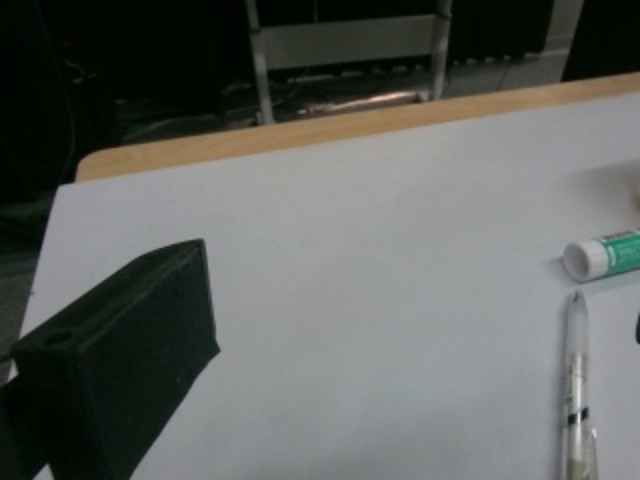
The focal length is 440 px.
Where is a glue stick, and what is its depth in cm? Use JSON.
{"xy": [615, 255], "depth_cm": 27.4}
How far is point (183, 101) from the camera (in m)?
1.675
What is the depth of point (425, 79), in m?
2.222
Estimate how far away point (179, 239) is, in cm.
30.3
